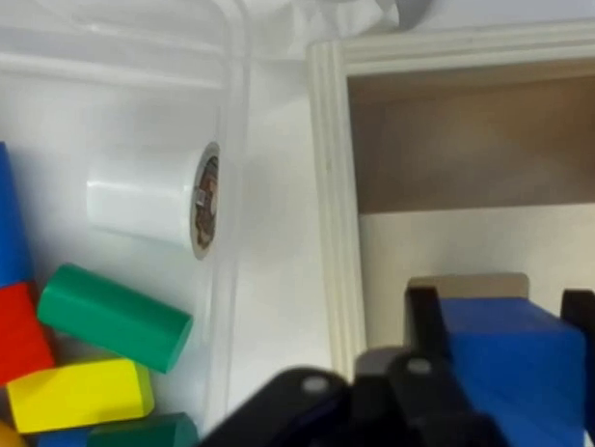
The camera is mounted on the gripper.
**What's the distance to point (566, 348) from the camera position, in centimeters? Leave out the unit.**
14.4

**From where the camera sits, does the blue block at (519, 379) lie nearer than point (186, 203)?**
Yes.

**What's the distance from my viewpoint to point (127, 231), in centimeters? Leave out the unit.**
30.2

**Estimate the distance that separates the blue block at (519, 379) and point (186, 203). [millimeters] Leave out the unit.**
171

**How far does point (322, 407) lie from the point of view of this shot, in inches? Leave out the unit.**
4.4

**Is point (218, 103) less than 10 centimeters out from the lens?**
No.

